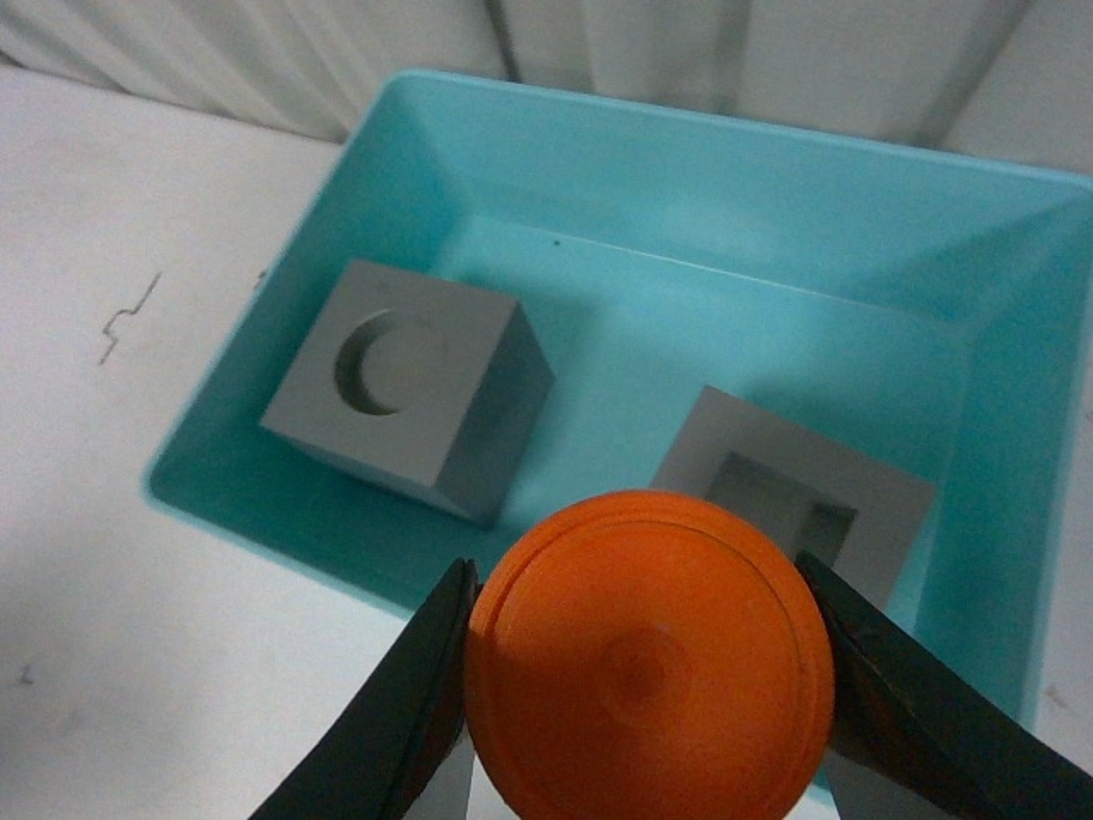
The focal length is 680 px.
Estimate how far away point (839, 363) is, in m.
0.342
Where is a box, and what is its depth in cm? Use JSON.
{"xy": [190, 470], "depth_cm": 28.5}
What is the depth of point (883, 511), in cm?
23.5
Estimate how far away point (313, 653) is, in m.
0.332
